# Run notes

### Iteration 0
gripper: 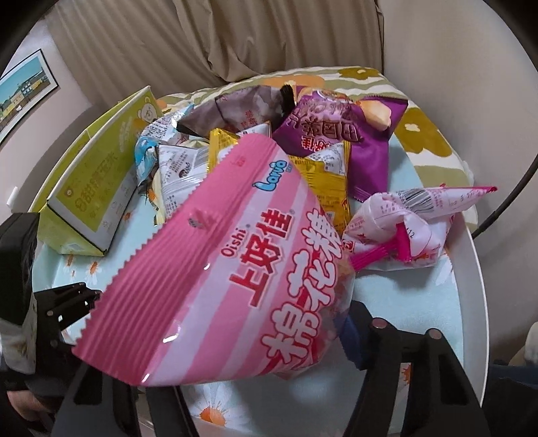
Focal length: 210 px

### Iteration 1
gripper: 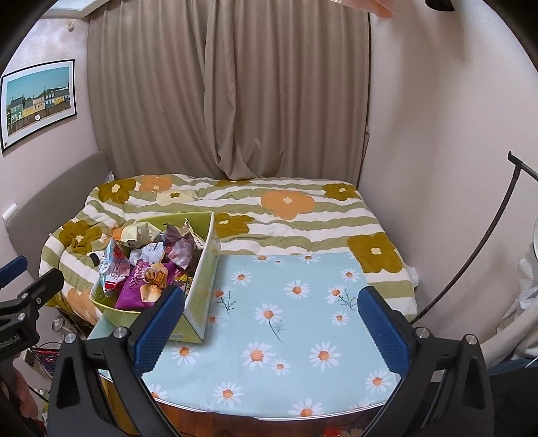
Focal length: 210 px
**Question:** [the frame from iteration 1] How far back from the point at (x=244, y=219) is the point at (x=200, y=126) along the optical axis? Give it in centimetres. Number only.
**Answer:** 28.7

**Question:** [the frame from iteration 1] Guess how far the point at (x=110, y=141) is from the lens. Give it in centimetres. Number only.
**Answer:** 122.5

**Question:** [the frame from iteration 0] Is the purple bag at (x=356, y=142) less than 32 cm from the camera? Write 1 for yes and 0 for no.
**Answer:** 1

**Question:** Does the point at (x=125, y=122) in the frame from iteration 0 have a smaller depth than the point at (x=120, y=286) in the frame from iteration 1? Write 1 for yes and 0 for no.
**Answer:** 1

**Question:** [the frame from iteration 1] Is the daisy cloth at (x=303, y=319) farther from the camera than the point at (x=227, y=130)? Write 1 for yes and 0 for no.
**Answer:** 0

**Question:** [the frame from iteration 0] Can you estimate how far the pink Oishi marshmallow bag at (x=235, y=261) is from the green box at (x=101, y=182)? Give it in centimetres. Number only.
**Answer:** 28.2

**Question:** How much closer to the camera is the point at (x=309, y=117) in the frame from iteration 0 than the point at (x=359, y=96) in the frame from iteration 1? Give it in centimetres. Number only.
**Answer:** 100.9

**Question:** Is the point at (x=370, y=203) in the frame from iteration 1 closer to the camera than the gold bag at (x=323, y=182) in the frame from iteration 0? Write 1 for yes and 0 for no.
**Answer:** 0

